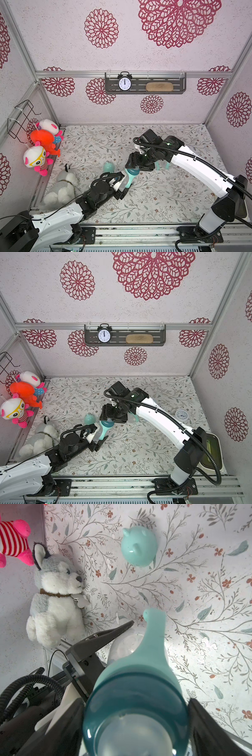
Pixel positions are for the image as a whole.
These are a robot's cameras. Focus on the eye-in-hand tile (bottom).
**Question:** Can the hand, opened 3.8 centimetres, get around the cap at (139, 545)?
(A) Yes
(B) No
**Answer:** B

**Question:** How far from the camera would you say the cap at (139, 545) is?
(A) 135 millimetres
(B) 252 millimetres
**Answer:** B

